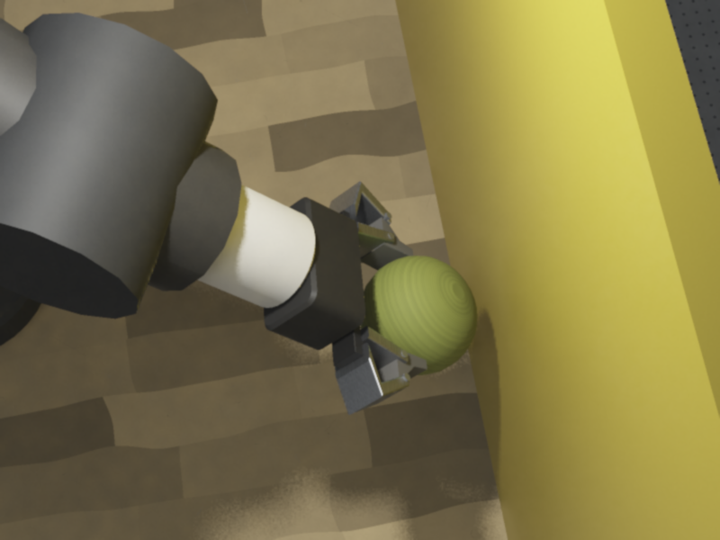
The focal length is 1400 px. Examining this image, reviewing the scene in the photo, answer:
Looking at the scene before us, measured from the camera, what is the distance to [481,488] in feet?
3.171

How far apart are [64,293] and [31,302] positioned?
327 mm

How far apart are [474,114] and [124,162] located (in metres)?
0.232

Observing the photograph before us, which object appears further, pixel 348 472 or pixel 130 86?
pixel 348 472

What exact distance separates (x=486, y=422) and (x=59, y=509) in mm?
301

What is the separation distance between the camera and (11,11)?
1.124m

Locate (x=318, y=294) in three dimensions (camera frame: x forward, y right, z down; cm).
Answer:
(74.2, -2.2, 1.3)

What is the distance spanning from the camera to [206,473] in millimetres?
974

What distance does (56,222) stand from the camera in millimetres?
624

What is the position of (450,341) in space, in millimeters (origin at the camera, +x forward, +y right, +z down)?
(801, 52, 41)

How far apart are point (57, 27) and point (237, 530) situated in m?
0.419

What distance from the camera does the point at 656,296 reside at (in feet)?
1.505

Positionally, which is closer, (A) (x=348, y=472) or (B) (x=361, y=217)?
(B) (x=361, y=217)

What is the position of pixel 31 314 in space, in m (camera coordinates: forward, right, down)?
(1.013, -0.238, 0.032)

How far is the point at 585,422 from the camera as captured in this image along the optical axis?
0.613 m

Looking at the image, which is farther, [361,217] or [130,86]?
[361,217]

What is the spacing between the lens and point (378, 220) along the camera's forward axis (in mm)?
837

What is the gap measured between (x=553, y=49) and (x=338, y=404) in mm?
482

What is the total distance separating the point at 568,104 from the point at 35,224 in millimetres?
242

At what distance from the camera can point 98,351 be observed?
1010mm

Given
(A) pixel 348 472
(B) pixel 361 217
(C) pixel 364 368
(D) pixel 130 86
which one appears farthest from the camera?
(A) pixel 348 472

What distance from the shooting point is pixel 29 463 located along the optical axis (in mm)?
978

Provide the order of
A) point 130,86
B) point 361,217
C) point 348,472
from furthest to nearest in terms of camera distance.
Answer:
point 348,472 > point 361,217 > point 130,86
